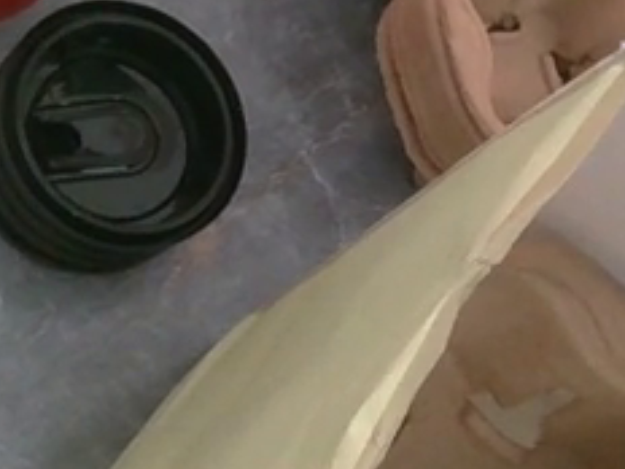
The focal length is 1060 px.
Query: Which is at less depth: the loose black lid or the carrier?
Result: The carrier.
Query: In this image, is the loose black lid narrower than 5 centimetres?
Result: No.
